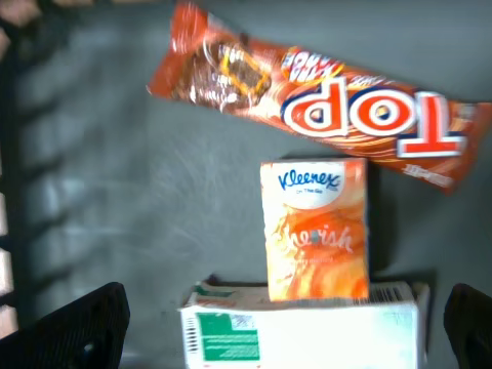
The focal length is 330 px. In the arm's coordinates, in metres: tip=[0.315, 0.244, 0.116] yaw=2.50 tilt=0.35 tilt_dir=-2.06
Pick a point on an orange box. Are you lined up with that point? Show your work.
Orange box: pixel (314, 190)
Spot straight below the gripper: (288, 236)
Offset right in the image ~ 0.011 m
Offset up in the image ~ 0.023 m
Image right, in the arm's axes = (cos(yaw), sin(yaw)) = (cos(2.50), sin(2.50)) = (-0.801, 0.598)
Image up, in the arm's axes = (-sin(yaw), cos(yaw)) = (-0.598, -0.801)
Move = offset right * image right + offset up * image up = 0.011 * (-0.801, 0.598) + 0.023 * (-0.598, -0.801) = (-0.023, -0.012) m
Goal = tip + move = (0.315, 0.244) + (-0.023, -0.012) = (0.292, 0.232) m
Length of the move = sqrt((-0.023)**2 + (-0.012)**2) = 0.026 m
Lined up (within 0.02 m)? 0.026 >= 0.02, so no
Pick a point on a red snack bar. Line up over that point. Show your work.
Red snack bar: pixel (288, 87)
Spot straight below the gripper: (288, 236)
Offset right in the image ~ -0.002 m
Offset up in the image ~ 0.075 m
Image right, in the arm's axes = (cos(yaw), sin(yaw)) = (cos(2.50), sin(2.50)) = (-0.801, 0.598)
Image up, in the arm's axes = (-sin(yaw), cos(yaw)) = (-0.598, -0.801)
Move = offset right * image right + offset up * image up = -0.002 * (-0.801, 0.598) + 0.075 * (-0.598, -0.801) = (-0.043, -0.061) m
Goal = tip + move = (0.315, 0.244) + (-0.043, -0.061) = (0.272, 0.183) m
Length of the move = sqrt((-0.043)**2 + (-0.061)**2) = 0.075 m
Lined up to begin with (within 0.02 m)? 0.075 >= 0.02, so no
